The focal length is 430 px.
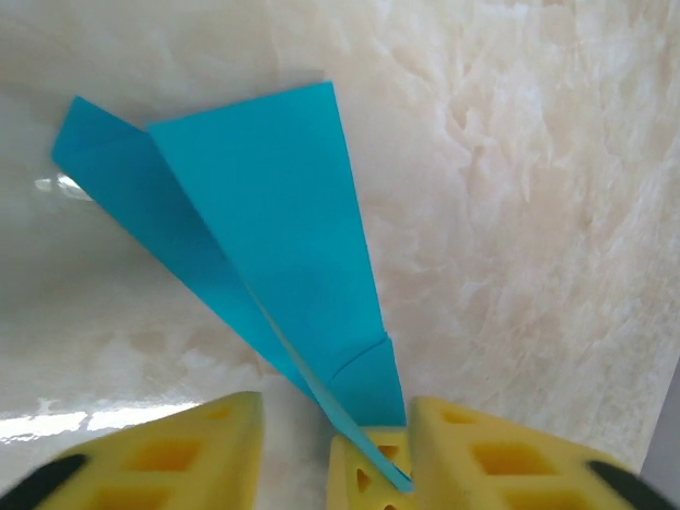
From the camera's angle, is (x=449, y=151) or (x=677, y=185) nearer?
(x=449, y=151)

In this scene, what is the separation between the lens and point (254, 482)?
0.280ft

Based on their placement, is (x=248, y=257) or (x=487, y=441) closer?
(x=487, y=441)

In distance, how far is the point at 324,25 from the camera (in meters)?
0.129

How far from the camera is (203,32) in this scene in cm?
10.8

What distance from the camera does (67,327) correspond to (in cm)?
10.4

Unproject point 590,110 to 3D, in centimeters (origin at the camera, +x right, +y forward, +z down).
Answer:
(14.3, 24.5, -8.2)

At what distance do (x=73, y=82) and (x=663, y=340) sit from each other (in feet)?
1.856

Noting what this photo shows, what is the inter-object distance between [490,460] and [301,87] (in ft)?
0.352

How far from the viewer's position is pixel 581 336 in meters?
0.314

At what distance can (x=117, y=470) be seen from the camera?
60 mm

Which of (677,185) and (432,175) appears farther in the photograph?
(677,185)

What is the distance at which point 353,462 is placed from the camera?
0.125m

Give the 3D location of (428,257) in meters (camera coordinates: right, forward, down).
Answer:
(0.037, 0.184, 0.001)

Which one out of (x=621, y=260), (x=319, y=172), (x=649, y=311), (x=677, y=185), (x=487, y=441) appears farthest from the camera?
(x=649, y=311)

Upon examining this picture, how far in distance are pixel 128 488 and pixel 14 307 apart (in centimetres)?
6.4

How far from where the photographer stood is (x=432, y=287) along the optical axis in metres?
0.191

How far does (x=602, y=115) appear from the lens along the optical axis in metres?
0.255

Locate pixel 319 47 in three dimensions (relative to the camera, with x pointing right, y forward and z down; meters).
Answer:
(-0.006, 0.130, -0.063)

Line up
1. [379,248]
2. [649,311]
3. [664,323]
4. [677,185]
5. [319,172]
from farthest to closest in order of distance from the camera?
[664,323] > [649,311] > [677,185] > [379,248] > [319,172]

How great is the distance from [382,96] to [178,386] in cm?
11.5

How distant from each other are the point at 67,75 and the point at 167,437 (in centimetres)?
8.0

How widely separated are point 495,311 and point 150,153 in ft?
0.619
